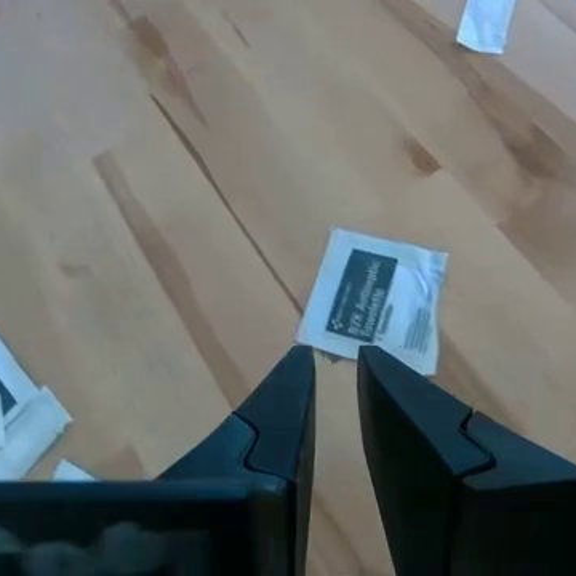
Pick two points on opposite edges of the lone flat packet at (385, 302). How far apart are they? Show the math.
True size ≈ 5.1 cm
Endpoints: (313, 286), (438, 314)
Size in the image = √((438 - 313)² + (314 - 286)²) = 128 px
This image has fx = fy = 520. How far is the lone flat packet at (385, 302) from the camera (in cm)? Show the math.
Distance = focal length · true size / size in the image = 520 · 5.1 / 128 = 20.7 cm
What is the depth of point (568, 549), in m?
0.040
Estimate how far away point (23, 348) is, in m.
0.235
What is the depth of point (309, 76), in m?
0.252
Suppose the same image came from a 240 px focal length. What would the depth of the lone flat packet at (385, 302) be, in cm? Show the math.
Distance = focal length · true size / size in the image = 240 · 5.1 / 128 = 9.6 cm
